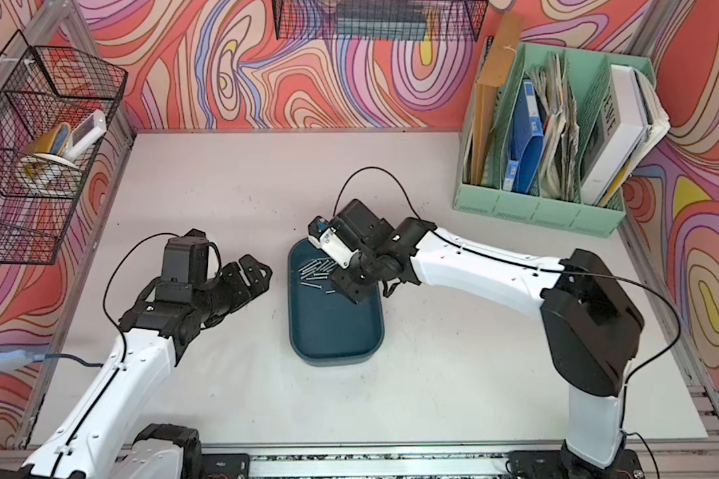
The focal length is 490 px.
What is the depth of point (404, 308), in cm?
93.1
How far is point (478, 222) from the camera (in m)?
1.06
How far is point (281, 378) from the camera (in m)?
0.85
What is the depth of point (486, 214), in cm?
105.9
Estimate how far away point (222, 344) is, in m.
0.89
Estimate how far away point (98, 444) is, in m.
0.44
